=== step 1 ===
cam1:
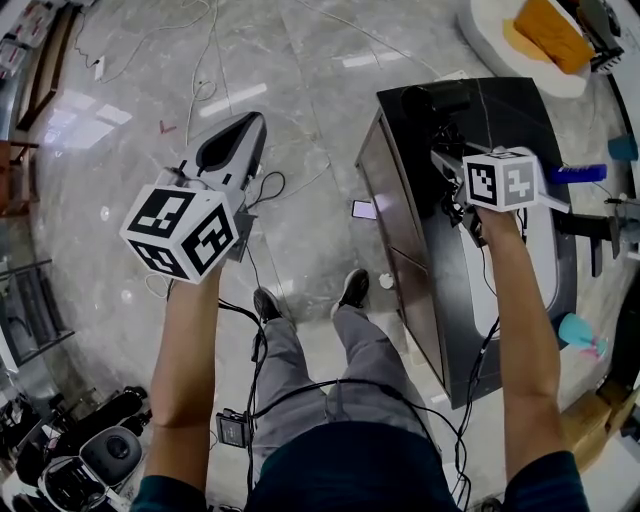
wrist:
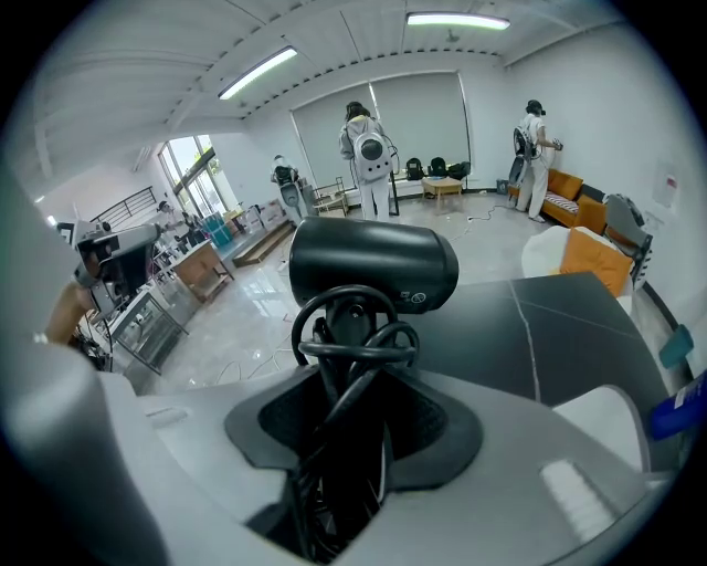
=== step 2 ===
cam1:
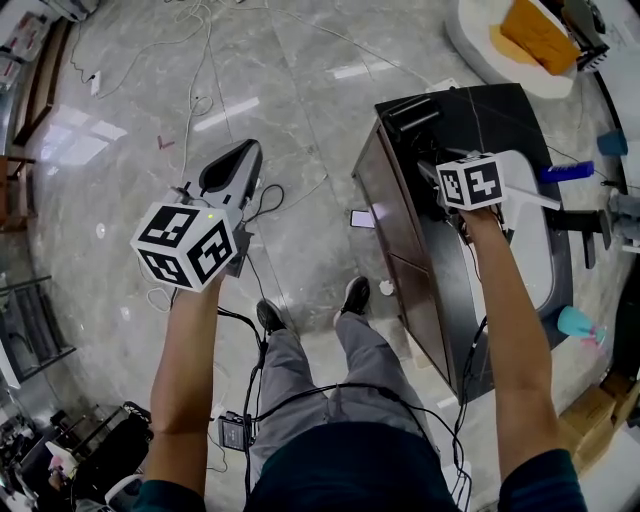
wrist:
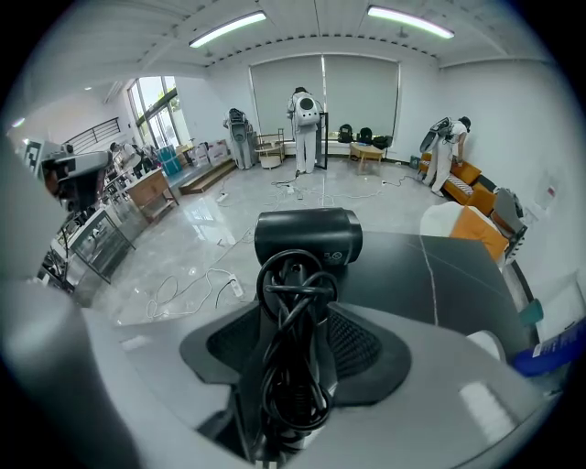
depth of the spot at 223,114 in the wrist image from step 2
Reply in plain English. The spot at 223,114 in the wrist image from step 2 sits 2.93 m from the camera.
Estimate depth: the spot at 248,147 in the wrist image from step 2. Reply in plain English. The spot at 248,147 in the wrist image from step 2 sits 2.94 m from the camera.
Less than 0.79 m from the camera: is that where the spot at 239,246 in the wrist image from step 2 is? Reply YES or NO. NO.
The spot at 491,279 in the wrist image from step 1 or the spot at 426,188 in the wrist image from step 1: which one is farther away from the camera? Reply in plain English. Of the spot at 491,279 in the wrist image from step 1 and the spot at 426,188 in the wrist image from step 1, the one with the larger depth is the spot at 426,188 in the wrist image from step 1.
